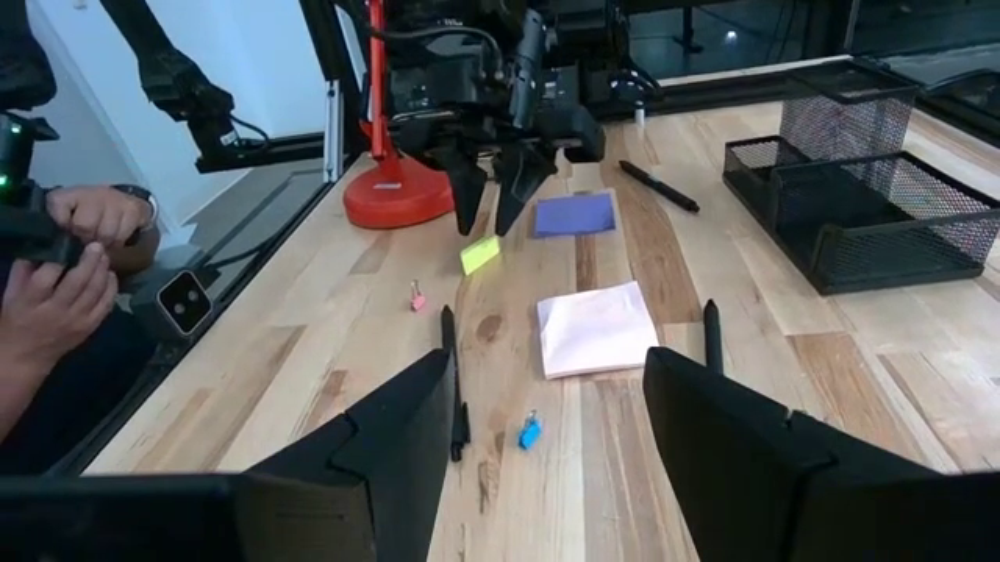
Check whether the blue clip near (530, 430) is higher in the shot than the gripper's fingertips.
No.
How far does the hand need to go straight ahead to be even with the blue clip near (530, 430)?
I'd say 0.147 metres.
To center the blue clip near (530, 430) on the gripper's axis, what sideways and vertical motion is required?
Move 0.001 metres to the left and 0.127 metres down.
